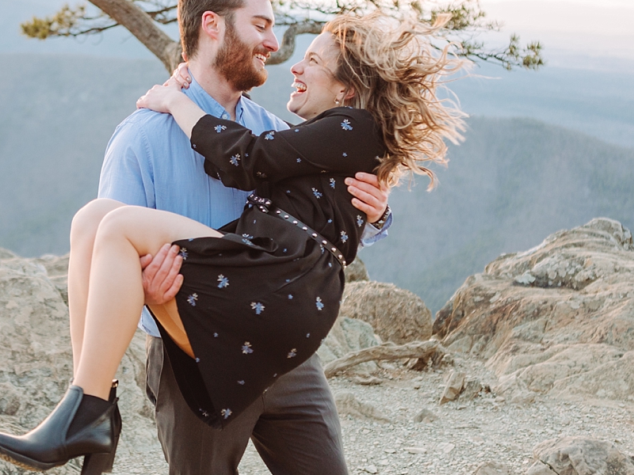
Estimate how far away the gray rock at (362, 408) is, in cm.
457.8
